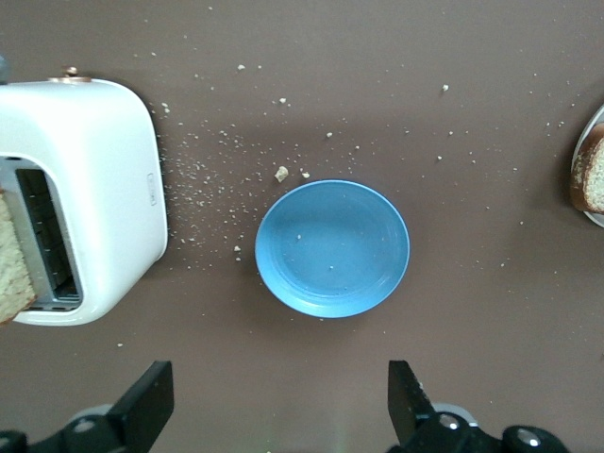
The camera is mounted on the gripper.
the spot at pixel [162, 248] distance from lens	471 millimeters
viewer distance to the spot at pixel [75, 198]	302 millimeters
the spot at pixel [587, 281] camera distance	504 millimeters
